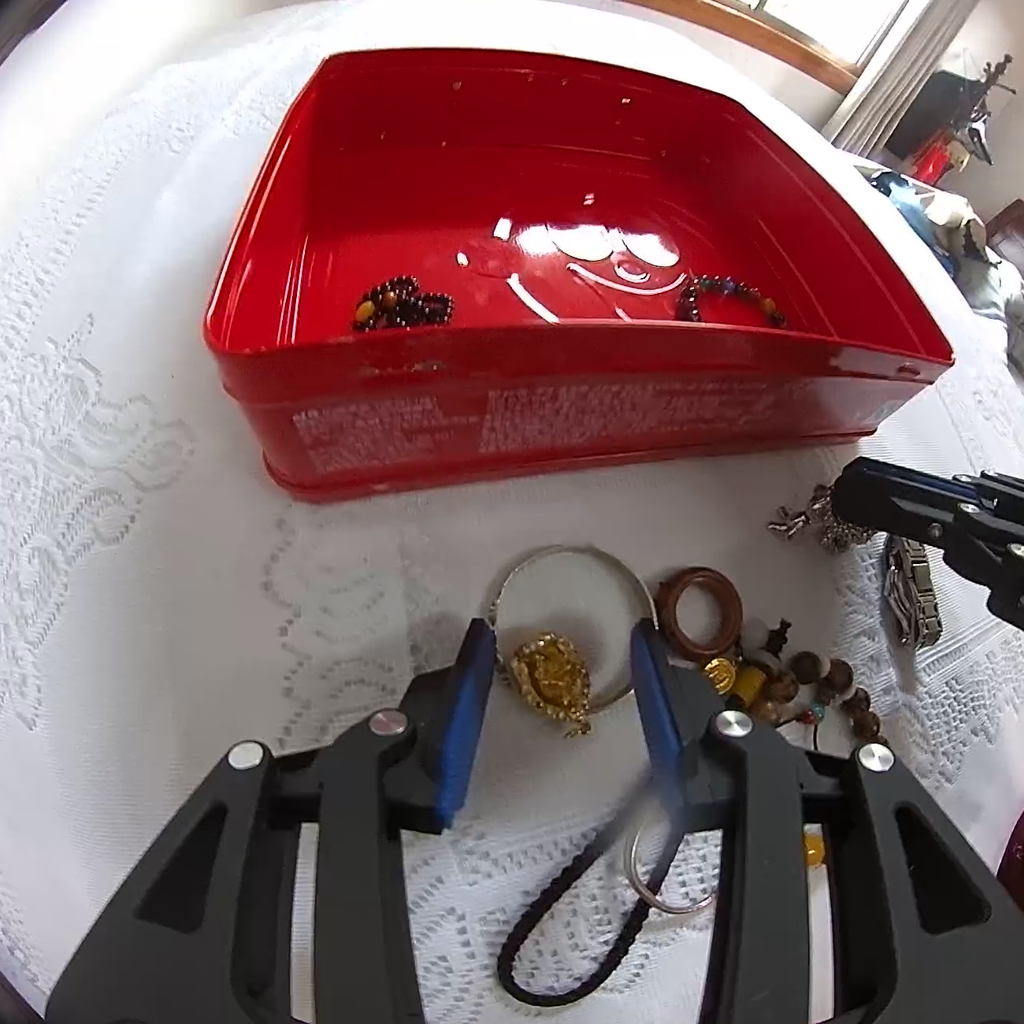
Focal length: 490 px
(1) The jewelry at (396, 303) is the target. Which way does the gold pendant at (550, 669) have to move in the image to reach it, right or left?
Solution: left
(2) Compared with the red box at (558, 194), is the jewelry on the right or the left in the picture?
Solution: left
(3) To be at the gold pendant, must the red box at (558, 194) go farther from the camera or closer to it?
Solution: closer
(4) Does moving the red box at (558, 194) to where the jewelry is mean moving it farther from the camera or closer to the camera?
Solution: closer
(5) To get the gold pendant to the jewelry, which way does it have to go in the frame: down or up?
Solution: up
